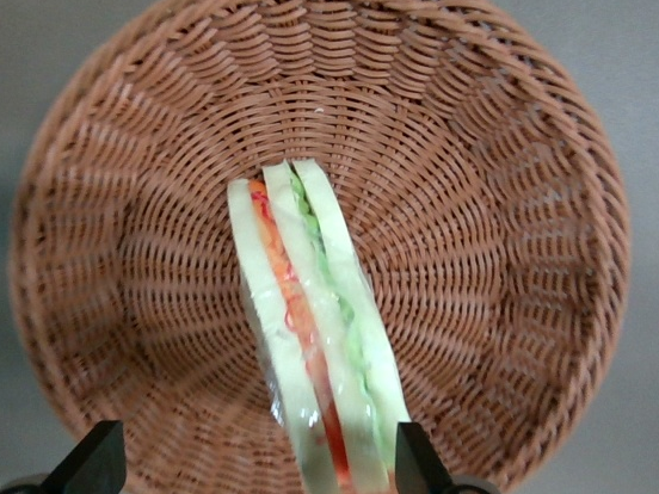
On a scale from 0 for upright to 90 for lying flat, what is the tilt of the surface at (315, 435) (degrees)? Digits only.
71
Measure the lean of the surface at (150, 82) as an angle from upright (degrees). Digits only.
31
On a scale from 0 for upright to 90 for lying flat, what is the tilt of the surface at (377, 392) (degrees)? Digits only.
56
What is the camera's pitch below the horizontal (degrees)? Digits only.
78
